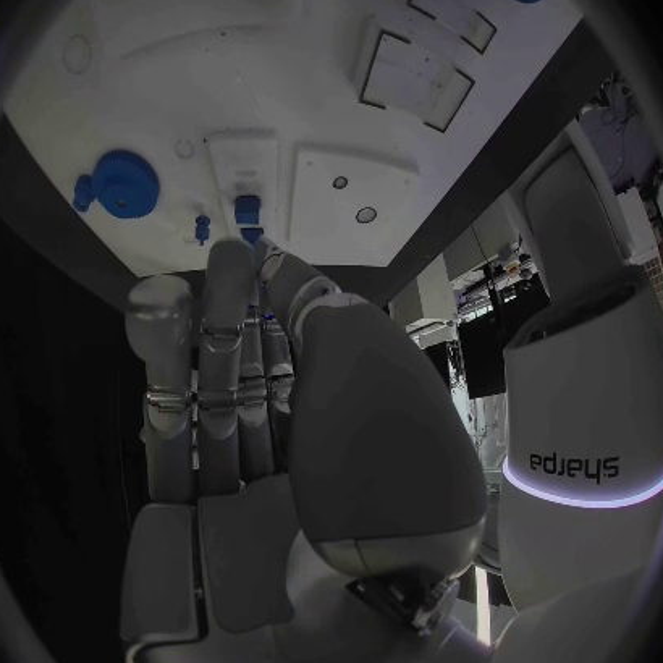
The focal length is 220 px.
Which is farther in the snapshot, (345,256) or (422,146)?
(345,256)

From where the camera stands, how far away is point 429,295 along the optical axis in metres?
1.744

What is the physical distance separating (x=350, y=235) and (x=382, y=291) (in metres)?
0.222

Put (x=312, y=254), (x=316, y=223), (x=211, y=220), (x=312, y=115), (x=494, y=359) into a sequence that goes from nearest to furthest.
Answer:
(x=312, y=115) < (x=211, y=220) < (x=316, y=223) < (x=312, y=254) < (x=494, y=359)

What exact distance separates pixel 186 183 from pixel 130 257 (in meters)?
0.143

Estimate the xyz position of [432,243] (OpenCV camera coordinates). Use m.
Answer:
(0.157, -0.109, 0.311)

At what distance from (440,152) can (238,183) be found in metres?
0.179

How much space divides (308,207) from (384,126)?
0.323 ft

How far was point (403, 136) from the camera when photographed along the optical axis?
145mm

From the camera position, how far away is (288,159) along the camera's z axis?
0.504ft

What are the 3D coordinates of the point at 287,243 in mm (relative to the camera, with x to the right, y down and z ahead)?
(-53, -87, 255)

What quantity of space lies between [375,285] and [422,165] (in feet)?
0.842

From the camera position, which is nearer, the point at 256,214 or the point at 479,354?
the point at 256,214

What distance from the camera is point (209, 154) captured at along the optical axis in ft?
0.421

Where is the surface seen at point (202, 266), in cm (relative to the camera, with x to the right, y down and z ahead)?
(-17.6, -7.5, 26.2)

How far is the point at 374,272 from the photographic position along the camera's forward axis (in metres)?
0.375

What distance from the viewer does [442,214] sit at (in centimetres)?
24.8

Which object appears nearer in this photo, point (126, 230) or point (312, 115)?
point (312, 115)

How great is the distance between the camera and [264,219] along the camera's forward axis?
206mm

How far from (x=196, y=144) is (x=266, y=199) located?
3.00 inches

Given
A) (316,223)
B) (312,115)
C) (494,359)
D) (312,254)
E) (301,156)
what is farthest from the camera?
(494,359)

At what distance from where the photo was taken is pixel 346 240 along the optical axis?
269 millimetres

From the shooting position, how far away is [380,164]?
16.9cm
